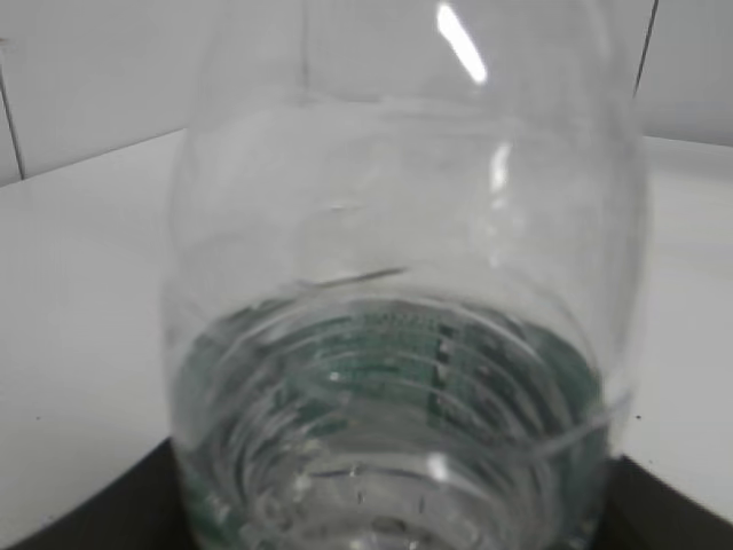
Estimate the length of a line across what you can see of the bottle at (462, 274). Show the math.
Physical size ≈ 26.0 cm
Endpoints: (172, 274), (640, 274)
Size in the image = 640 − 172 = 468 px
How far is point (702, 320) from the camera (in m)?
0.278
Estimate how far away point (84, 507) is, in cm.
7.6
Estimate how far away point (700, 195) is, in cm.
44.1
